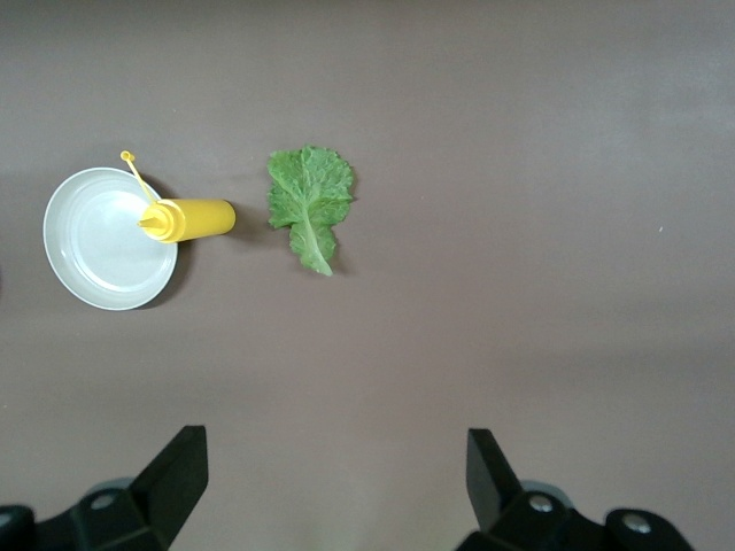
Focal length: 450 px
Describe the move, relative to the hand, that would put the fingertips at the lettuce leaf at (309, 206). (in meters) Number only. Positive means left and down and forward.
(0.064, -0.103, 0.425)
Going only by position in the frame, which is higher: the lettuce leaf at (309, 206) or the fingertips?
the lettuce leaf at (309, 206)
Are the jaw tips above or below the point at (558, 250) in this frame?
below
